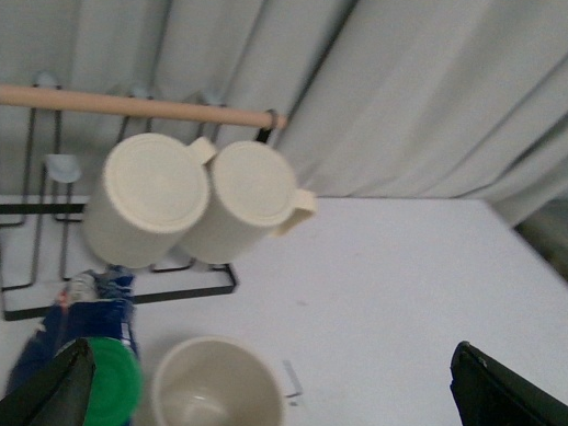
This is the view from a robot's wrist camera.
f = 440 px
Gripper needs to go left or right to reach the cup at pixel x=216, y=405? left
If the hand keeps moving straight where it points, how far until the fingertips are level with the cup at pixel x=216, y=405? No need to be exact. roughly 18 centimeters
Please report the up or down distance, in the wrist camera image, between the gripper's pointing line and the cup at pixel x=216, y=405. No need to be exact. 22 centimeters down
